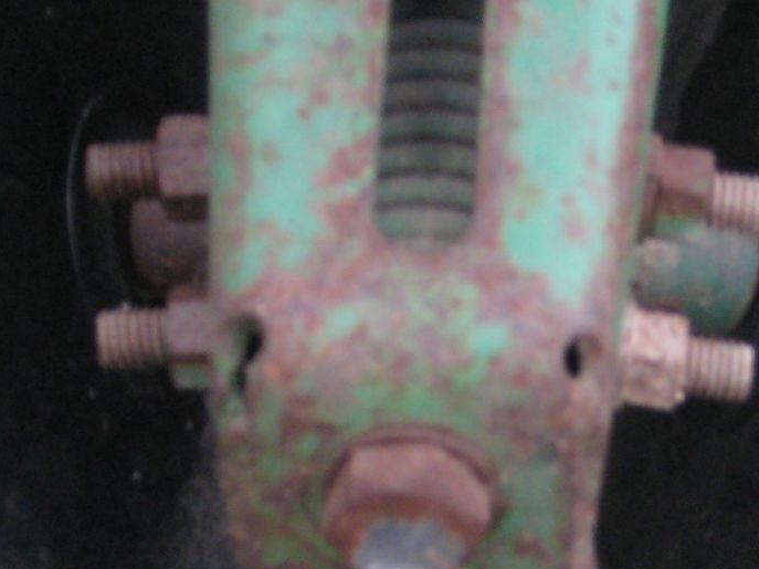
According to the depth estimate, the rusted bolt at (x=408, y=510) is 389 mm from the camera.
